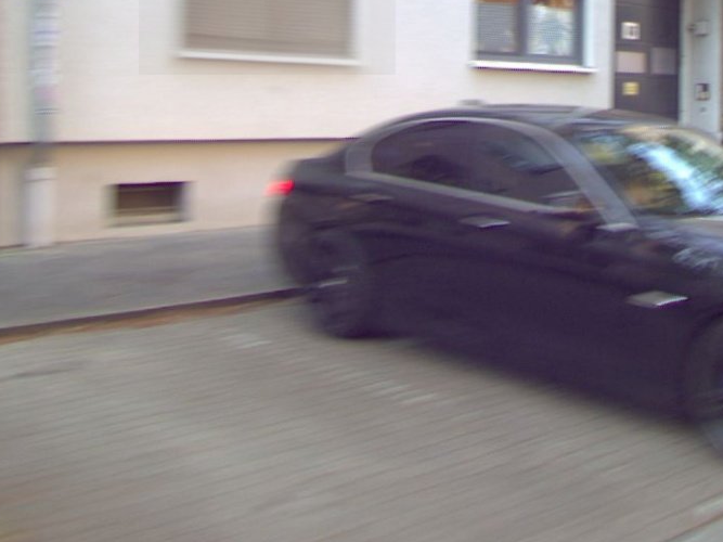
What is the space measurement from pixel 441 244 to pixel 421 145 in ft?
3.26

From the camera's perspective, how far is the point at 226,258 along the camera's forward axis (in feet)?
28.5

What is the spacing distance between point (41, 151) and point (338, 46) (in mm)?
3287

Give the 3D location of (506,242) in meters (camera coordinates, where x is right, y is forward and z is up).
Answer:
(0.75, 5.55, 0.14)

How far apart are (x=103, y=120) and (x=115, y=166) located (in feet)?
1.49

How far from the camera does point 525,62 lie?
12303mm

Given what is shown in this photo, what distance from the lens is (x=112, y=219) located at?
9.74 meters

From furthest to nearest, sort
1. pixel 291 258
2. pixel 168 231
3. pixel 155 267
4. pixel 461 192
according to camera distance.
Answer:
pixel 168 231, pixel 155 267, pixel 291 258, pixel 461 192

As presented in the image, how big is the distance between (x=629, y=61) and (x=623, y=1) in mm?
825

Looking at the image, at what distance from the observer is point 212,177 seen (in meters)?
10.2

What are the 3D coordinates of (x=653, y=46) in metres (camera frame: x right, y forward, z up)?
(4.25, 15.08, 3.11)

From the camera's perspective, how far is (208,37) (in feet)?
32.6

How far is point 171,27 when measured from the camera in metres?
9.54

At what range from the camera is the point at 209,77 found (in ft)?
32.3

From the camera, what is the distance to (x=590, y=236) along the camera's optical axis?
16.8ft

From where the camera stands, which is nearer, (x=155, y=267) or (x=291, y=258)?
(x=291, y=258)

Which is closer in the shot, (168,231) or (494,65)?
(168,231)

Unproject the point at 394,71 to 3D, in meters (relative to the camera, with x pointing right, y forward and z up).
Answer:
(0.35, 11.18, 2.01)

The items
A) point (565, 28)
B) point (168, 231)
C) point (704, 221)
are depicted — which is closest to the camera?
point (704, 221)

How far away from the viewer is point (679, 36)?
50.7 ft

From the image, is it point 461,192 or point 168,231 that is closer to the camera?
point 461,192

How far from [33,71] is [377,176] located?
12.4 feet

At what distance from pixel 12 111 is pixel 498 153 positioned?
454 centimetres
